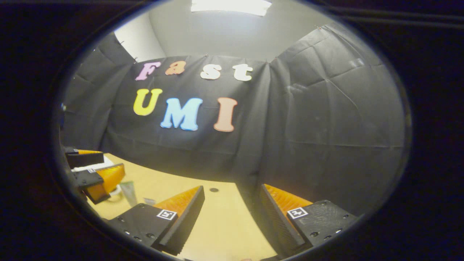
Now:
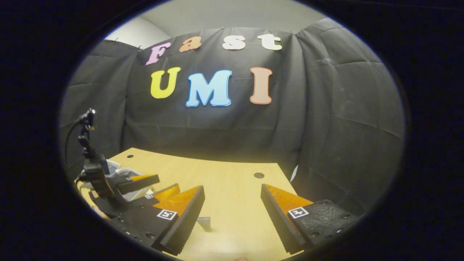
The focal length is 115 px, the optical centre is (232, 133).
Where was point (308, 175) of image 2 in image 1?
hidden
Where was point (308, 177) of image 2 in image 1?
hidden
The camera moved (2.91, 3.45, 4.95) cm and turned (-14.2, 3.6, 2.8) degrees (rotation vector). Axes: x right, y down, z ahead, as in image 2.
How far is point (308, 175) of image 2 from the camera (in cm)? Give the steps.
Same point in image 1: hidden, so can't triangulate
Depth ~ 58.1 cm
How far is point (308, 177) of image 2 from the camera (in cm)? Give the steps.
Same point in image 1: hidden, so can't triangulate
Depth ~ 57.8 cm
